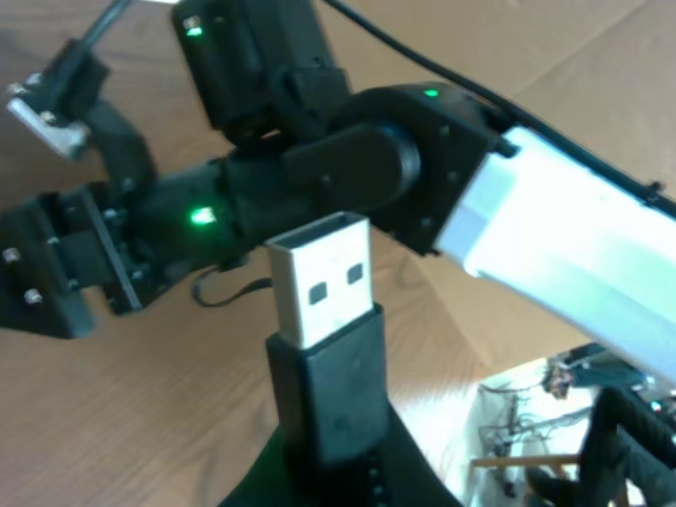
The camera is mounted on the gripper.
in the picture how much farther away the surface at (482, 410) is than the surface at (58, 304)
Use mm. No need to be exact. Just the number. 2568
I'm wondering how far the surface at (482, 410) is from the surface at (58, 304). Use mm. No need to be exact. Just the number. 2915
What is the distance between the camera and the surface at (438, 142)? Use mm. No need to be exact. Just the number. 174
